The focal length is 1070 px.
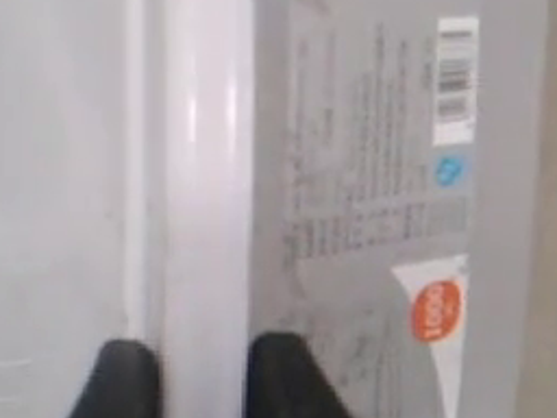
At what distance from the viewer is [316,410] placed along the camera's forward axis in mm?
101

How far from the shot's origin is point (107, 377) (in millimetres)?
108

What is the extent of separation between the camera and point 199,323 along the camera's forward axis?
0.107 meters

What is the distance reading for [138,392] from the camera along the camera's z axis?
0.104 metres

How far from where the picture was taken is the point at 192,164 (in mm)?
104

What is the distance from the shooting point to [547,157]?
10.35 inches

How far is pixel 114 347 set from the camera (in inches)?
4.61

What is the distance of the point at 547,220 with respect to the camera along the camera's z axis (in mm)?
265
